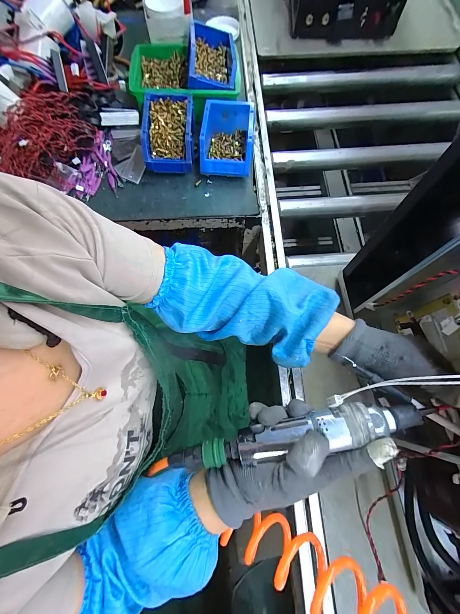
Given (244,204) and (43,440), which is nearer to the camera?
(43,440)

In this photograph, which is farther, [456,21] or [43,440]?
[456,21]

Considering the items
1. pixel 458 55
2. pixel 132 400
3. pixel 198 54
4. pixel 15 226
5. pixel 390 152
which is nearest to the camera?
pixel 15 226

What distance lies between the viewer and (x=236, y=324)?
31.2cm

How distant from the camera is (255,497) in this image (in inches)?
9.30

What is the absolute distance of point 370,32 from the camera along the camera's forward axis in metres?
0.784

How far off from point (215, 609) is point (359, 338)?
123.5 cm

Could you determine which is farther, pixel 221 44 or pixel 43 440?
pixel 221 44

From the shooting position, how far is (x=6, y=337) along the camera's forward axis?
6.92 inches

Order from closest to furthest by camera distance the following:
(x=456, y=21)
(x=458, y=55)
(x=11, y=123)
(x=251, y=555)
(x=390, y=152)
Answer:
(x=251, y=555) < (x=11, y=123) < (x=390, y=152) < (x=458, y=55) < (x=456, y=21)

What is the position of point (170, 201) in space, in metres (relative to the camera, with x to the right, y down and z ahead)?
(-0.132, -0.236, 0.571)

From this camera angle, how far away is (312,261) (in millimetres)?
558

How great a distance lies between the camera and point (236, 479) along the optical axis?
0.250 m

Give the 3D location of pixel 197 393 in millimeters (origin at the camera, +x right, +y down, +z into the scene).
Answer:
(-62, 166, 492)

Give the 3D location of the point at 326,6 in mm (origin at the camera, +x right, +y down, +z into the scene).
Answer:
(280, -871, 743)

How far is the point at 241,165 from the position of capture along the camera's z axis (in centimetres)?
55.6

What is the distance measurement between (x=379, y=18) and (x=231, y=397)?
1148 millimetres

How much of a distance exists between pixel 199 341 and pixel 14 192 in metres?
0.411

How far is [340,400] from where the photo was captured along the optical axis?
25.5 cm

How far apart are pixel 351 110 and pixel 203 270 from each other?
751 mm

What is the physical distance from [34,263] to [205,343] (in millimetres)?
401

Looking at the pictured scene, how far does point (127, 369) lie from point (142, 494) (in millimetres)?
130

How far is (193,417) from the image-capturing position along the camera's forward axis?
47.6 centimetres
